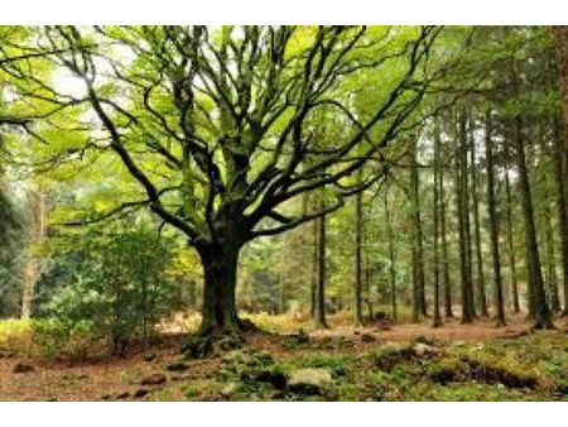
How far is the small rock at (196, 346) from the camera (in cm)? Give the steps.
Endpoints: (182, 349), (213, 349)
Actual span ~ 37.2 cm
Apparent span = 213 - 182 = 31 px
Focal length ~ 610 px
Distance = focal length * actual span / apparent span = 610 * 37.2 / 31 = 732.0 cm
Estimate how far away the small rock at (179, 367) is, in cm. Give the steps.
Endpoints: (166, 366), (188, 366)
Actual span ~ 24.2 cm
Apparent span = 188 - 166 = 22 px
Distance = focal length * actual span / apparent span = 610 * 24.2 / 22 = 671.0 cm
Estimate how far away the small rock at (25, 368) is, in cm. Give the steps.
Endpoints: (13, 368), (34, 368)
Actual span ~ 23.9 cm
Apparent span = 34 - 13 = 21 px
Distance = focal length * actual span / apparent span = 610 * 23.9 / 21 = 694.2 cm
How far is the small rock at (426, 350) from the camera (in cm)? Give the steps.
Endpoints: (412, 347), (436, 353)
Actual span ~ 24.4 cm
Apparent span = sqrt((436 - 412)**2 + (353 - 347)**2) = 25 px
Distance = focal length * actual span / apparent span = 610 * 24.4 / 25 = 595.4 cm
